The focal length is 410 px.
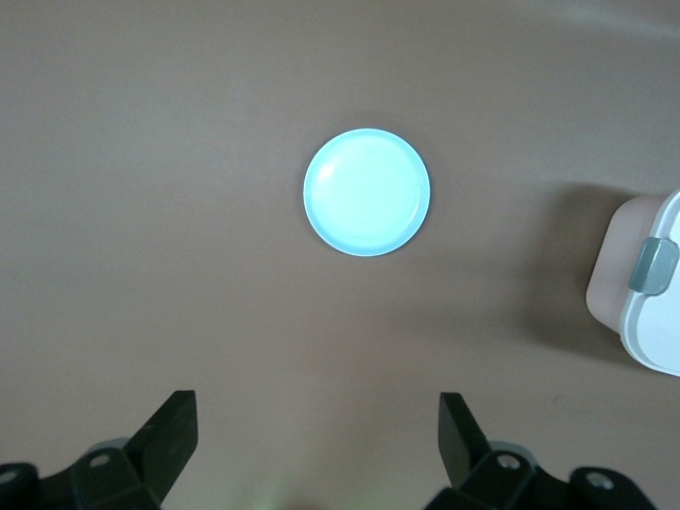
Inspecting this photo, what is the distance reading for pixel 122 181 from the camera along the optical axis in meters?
0.631

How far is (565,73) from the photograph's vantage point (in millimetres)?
582

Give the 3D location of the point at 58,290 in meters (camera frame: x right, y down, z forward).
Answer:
(-0.462, 0.051, 0.663)

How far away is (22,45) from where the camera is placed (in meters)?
0.606

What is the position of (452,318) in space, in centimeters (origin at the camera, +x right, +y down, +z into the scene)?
(17.0, 9.2, 64.4)

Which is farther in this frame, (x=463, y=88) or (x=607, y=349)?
(x=607, y=349)

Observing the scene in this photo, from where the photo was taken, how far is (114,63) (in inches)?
23.80

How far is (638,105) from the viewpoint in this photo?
0.585 metres

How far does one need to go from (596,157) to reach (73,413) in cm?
93.2

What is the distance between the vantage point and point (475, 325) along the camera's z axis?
0.644m

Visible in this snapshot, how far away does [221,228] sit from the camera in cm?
63.7

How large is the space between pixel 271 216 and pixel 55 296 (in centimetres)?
38.2

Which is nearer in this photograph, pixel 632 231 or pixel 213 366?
pixel 632 231

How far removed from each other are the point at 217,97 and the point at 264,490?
0.647m

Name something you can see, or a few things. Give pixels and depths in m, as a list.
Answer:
- grey clip (658, 267): 0.466 m

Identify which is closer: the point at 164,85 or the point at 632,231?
the point at 632,231

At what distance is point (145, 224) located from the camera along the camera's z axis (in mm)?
640

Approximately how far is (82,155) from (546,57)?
70.3cm
